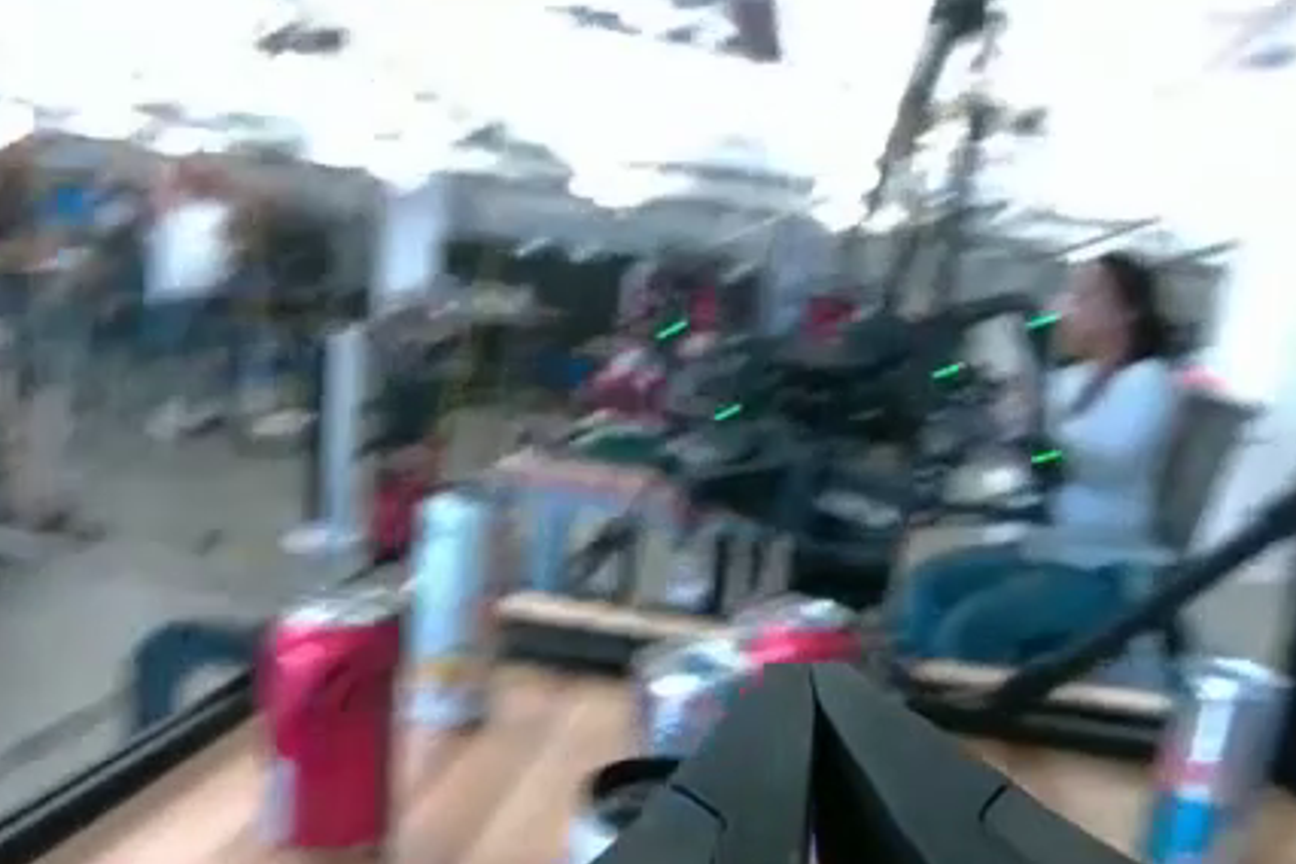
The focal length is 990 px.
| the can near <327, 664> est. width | 2.4 inches |
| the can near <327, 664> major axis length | 4.9 inches |
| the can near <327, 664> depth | 18.1 inches |
